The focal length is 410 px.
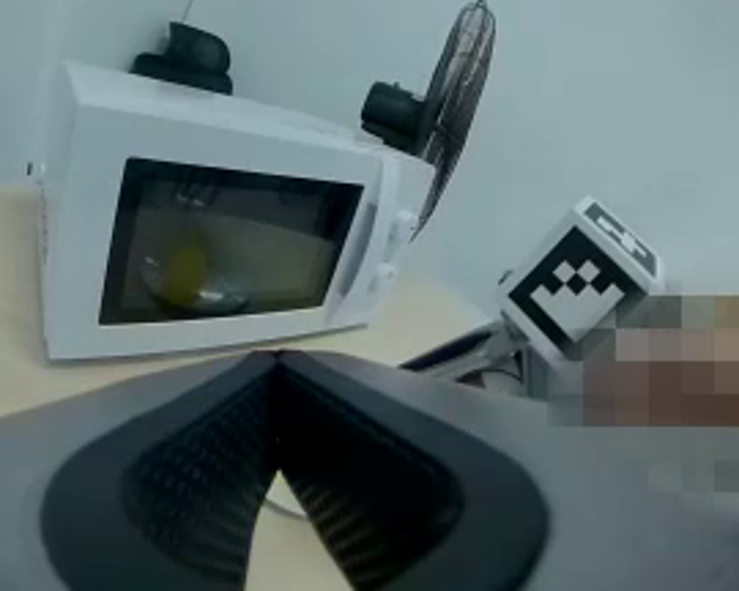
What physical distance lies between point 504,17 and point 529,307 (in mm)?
1679

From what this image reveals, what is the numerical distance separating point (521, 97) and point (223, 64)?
4.057 ft

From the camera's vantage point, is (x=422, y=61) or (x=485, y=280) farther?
(x=485, y=280)

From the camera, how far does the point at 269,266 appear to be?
0.44 m

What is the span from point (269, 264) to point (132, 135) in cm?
21.0

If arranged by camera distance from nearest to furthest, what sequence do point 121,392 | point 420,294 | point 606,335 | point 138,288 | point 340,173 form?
1. point 121,392
2. point 606,335
3. point 138,288
4. point 340,173
5. point 420,294

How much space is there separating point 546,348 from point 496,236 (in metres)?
1.65

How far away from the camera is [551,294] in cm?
21.8

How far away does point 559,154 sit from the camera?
64.46 inches

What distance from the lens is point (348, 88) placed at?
60.74 inches

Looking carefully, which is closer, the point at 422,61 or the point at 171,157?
the point at 171,157

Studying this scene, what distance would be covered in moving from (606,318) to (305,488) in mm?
172

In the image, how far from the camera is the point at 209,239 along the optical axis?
1.203 feet

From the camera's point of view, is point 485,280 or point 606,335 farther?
point 485,280

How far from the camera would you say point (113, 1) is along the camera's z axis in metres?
0.90

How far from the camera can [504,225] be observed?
5.800 ft

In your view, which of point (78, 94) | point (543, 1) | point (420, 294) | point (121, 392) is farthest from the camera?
point (543, 1)

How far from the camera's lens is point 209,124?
0.29 metres

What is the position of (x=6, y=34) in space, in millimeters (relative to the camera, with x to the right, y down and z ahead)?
(-955, -637, 667)

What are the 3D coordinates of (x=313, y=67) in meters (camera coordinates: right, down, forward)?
(-0.202, -0.925, 1.505)

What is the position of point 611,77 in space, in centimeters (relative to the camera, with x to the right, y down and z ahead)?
(105.0, -80.8, 150.1)

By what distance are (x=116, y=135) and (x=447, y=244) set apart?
1647 mm

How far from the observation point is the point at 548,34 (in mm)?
1437
